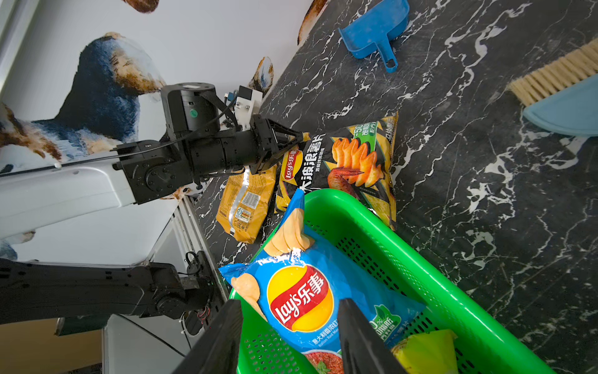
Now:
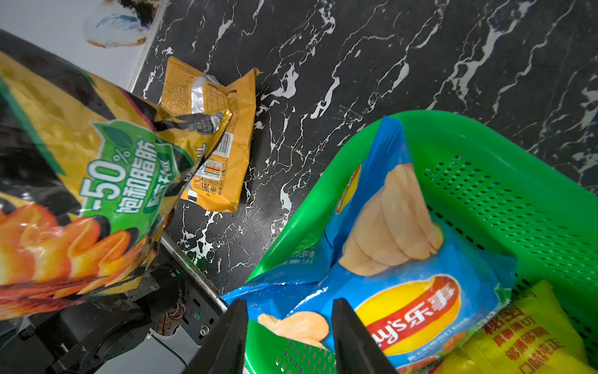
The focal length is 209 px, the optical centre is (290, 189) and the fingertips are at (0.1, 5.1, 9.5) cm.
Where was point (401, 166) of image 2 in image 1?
[296, 209]
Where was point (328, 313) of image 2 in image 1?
[258, 277]
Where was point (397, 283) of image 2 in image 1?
[289, 264]
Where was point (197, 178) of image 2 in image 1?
[236, 219]
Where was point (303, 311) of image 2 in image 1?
[246, 273]
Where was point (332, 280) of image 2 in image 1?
[260, 257]
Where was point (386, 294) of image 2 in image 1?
[284, 271]
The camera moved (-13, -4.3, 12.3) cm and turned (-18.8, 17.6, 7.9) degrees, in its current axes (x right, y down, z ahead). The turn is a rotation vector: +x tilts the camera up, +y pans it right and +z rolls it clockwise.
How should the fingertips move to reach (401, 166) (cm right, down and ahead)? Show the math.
In image 1: (296, 209)
Lens distortion: small
Without the rotation = (296, 209) rotated by (18.8, -17.6, -7.9) degrees = (227, 142)
Disparity in x = 227 - 401 = -174 px
Pixels from centre = 227 - 290 = -63 px
Depth = (focal length * move right - pixels from centre * move ahead) / disparity = (209 * (-13) - (-63) * 12.3) / (-174) = (-2717 - (-774.9)) / (-174) = -1942.1 / (-174) = 11.2 cm
Right of the camera = (x - centre x) * depth / focal length = (401 - 290) * 11.2 / 209 = 5.9 cm
Down from the camera = (y - centre y) * depth / focal length = (166 - 189) * 11.2 / 209 = -1.2 cm
From the fingertips = (right, down, depth) - fingertips = (5.9, -1.2, 11.2) - (0.1, 5.1, 9.5) = (5.8, -6.3, 1.7) cm
Between the fingers? no
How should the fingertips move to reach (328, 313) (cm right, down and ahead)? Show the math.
In image 1: (258, 277)
Lens distortion: small
Without the rotation = (258, 277) rotated by (18.8, -17.6, -7.9) degrees = (201, 216)
Disparity in x = 201 - 328 = -127 px
Pixels from centre = 201 - 290 = -89 px
Depth = (focal length * move right - pixels from centre * move ahead) / disparity = (209 * (-13) - (-89) * 12.3) / (-127) = (-2717 - (-1094.7)) / (-127) = -1622.3 / (-127) = 12.8 cm
Right of the camera ≈ 2.3 cm
Down from the camera ≈ 7.1 cm
From the fingertips = (right, down, depth) - fingertips = (2.3, 7.1, 12.8) - (0.1, 5.1, 9.5) = (2.2, 2.0, 3.3) cm
Between the fingers? no
